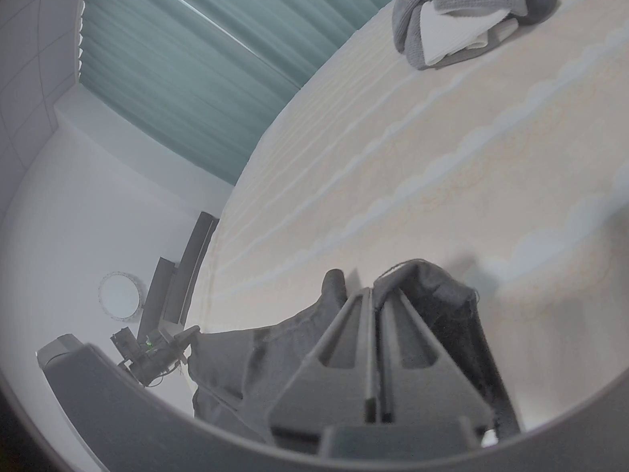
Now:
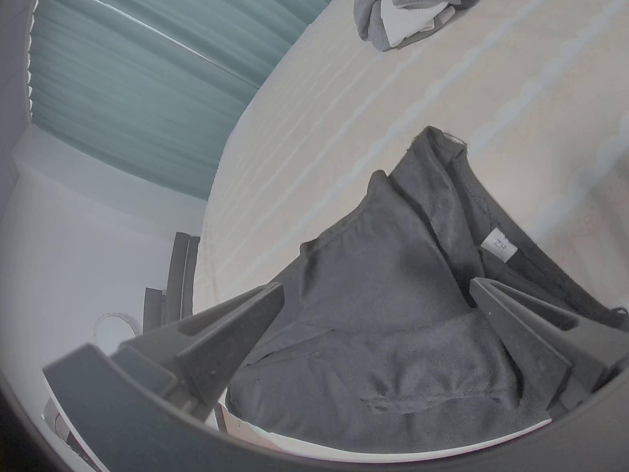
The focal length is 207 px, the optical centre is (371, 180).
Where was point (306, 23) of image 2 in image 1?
[355, 28]
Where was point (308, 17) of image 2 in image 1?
[358, 23]
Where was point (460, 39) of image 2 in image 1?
[523, 67]
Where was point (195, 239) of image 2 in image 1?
[216, 223]
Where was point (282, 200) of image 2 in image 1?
[277, 227]
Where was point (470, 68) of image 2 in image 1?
[534, 116]
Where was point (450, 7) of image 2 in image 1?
[512, 18]
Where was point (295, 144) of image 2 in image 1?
[305, 165]
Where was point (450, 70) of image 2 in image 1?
[502, 113]
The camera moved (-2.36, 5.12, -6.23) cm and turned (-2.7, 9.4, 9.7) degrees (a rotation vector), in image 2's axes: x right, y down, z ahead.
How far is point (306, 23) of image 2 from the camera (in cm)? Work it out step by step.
In image 1: (355, 28)
Lens distortion: too large to triangulate
Depth ≈ 109.3 cm
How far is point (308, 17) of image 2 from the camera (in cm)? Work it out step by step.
In image 1: (358, 23)
Lens distortion: too large to triangulate
Depth ≈ 107.0 cm
